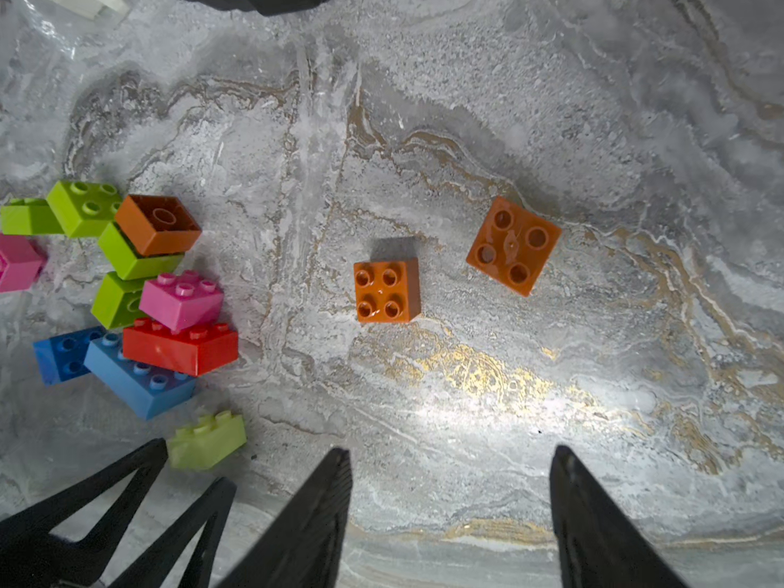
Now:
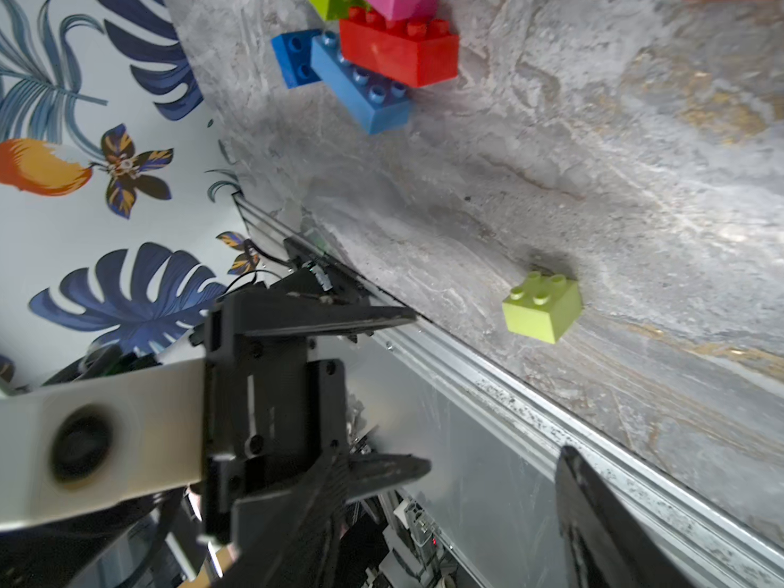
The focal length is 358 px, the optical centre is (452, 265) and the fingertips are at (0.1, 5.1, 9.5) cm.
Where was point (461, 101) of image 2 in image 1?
[242, 376]
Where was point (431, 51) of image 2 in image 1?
[212, 347]
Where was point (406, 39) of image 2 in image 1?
[188, 343]
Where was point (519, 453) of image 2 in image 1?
out of view
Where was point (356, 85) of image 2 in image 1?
[134, 377]
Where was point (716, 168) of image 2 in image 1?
[411, 400]
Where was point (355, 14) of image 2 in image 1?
[141, 324]
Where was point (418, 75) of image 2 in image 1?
[199, 366]
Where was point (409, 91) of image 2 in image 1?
[191, 376]
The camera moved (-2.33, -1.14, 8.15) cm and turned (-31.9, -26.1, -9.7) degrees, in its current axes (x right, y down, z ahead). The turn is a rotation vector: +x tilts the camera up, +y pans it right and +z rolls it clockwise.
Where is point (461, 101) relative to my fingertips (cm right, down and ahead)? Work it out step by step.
Match in image 1: (242, 376)
Lens distortion: small, but non-square pixels can throw off triangulation
Depth by eye ~ 20.1 cm
Right of the camera ~ 0.5 cm
Down from the camera ~ -8.6 cm
From the fingertips = (right, down, depth) - fingertips = (0.5, -8.6, 20.1) - (0.1, 5.1, 9.5) = (0.4, -13.7, 10.6) cm
Between the fingers? no
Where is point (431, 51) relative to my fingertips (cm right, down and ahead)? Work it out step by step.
Match in image 1: (212, 347)
Lens distortion: small, but non-square pixels can throw off triangulation
Depth by eye ~ 17.3 cm
Right of the camera ~ -1.0 cm
Down from the camera ~ -9.7 cm
From the fingertips = (right, down, depth) - fingertips = (-1.0, -9.7, 17.3) - (0.1, 5.1, 9.5) = (-1.1, -14.8, 7.8) cm
Between the fingers? no
